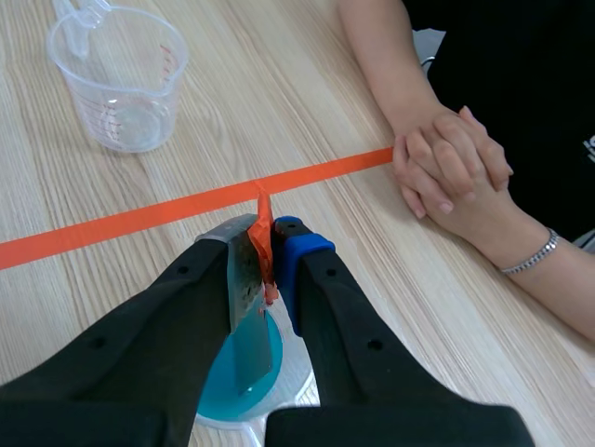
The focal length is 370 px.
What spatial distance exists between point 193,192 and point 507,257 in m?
0.323

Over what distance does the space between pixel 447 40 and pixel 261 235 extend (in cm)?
53.0

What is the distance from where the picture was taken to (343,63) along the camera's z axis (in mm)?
496

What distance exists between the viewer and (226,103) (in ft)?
1.278

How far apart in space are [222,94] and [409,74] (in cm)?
22.7

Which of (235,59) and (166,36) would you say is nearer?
(166,36)

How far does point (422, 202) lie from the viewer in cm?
38.0

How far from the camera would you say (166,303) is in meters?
0.074

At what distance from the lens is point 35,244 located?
0.859 feet

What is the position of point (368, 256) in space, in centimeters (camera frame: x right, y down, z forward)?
(6.4, 3.4, 35.4)

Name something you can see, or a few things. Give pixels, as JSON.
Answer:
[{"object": "grey metal strip", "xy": [249, 317]}, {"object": "empty clear measuring cup", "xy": [122, 75]}]

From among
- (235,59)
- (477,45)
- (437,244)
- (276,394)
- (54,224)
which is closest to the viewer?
(276,394)

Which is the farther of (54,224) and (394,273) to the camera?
(394,273)

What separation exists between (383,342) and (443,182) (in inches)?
12.39

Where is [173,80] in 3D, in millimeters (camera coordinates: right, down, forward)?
(-94, -102, 262)

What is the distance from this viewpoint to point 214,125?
370 millimetres

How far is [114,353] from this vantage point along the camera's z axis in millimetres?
60

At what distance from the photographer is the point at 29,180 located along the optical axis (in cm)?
28.2
